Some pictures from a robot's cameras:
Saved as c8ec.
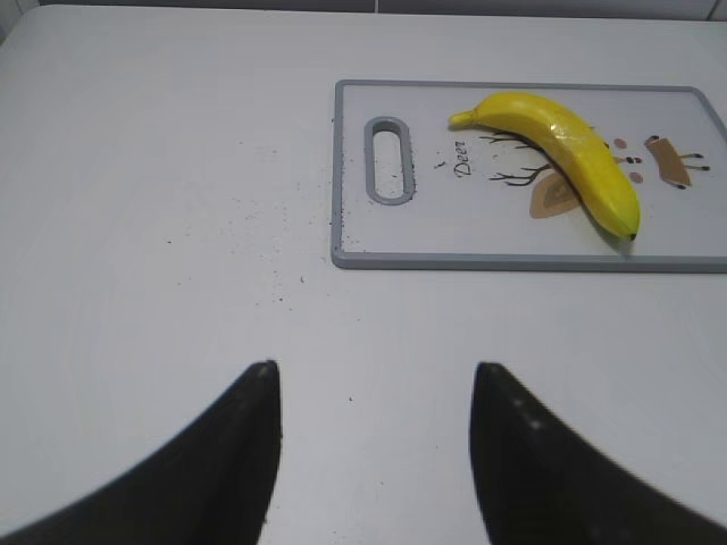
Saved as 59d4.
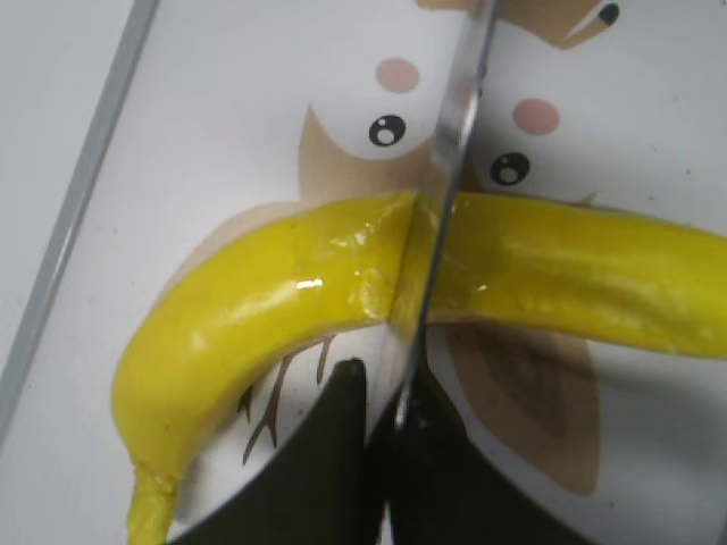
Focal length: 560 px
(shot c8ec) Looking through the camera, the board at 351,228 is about 430 mm away.
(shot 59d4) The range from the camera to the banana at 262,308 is 122 mm.
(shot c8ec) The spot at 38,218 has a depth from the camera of 435 mm.
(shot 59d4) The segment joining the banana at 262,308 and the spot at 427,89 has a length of 70 mm.
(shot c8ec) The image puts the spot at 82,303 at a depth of 386 mm.
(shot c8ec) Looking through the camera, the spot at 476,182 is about 465 mm away.
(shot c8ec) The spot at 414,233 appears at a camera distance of 428 mm.
